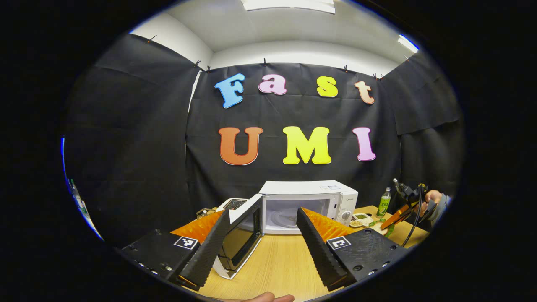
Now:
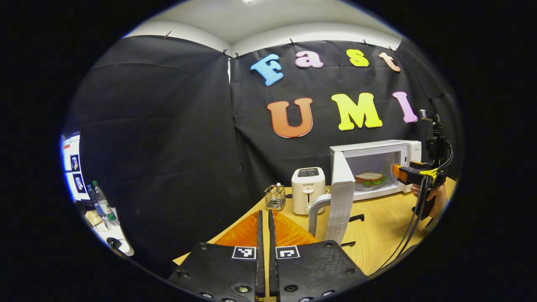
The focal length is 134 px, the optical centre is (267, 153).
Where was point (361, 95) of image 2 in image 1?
[316, 129]
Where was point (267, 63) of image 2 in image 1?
[232, 83]
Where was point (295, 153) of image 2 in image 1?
[238, 180]
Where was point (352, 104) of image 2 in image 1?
[302, 138]
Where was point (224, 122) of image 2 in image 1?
[176, 140]
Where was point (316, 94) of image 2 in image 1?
[268, 123]
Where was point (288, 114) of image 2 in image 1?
[237, 141]
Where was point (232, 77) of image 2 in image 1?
[195, 92]
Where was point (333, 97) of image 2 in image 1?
[284, 129]
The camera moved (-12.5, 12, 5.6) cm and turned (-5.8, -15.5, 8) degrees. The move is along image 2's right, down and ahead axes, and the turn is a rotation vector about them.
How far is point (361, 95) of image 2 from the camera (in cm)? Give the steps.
Match in image 1: (316, 129)
Lens distortion: too large to triangulate
Estimated depth ≈ 68.2 cm
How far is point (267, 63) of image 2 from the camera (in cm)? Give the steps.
Match in image 1: (232, 83)
Lens distortion: too large to triangulate
Estimated depth ≈ 86.8 cm
